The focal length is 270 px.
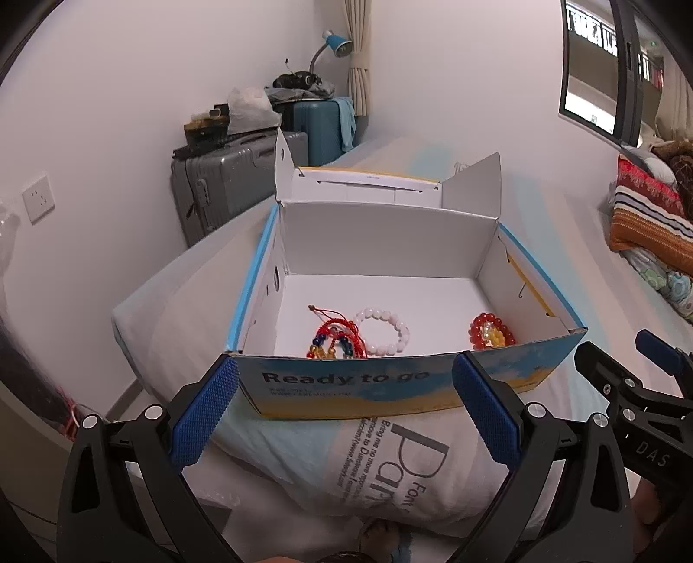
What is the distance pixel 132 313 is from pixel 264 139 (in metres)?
0.66

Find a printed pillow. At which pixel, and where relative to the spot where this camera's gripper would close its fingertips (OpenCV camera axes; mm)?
(390,463), offset (45, 143, 88)

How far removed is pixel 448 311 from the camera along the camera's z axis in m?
0.37

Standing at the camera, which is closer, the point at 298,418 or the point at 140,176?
the point at 298,418

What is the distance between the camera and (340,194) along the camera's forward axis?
1.837ft

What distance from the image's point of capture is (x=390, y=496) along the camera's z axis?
20.7 centimetres

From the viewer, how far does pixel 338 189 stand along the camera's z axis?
0.56 metres

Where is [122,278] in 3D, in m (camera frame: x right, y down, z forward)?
(-0.706, -0.020, 0.628)

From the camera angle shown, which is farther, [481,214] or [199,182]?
[199,182]

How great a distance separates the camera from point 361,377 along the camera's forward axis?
18.5 cm

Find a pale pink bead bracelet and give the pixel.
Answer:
(383, 331)

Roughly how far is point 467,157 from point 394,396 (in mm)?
1258

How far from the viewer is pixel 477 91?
2.945 ft

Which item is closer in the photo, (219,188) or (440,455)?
(440,455)

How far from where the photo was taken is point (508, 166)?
1.04m

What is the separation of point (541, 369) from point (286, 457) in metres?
0.29

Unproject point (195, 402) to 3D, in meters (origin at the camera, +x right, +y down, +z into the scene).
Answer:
(-0.050, 0.040, 0.073)

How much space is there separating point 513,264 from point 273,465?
0.40m

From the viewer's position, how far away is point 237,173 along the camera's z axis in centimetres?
63.5
